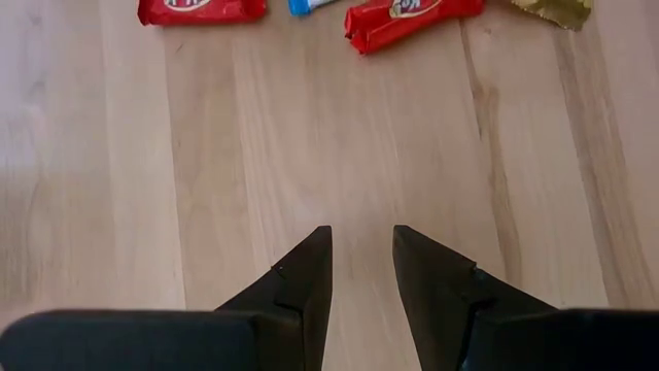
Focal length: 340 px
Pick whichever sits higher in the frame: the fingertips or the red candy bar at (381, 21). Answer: The red candy bar at (381, 21) is higher in the frame.
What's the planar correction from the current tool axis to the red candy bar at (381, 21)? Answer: The gripper should go 2 centimeters right and 8 centimeters up.
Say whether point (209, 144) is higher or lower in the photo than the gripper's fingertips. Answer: In the photo, point (209, 144) appears higher than the gripper's fingertips.
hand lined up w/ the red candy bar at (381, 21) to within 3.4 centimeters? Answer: No
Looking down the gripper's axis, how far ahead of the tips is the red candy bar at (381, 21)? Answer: Around 11 centimeters forward.
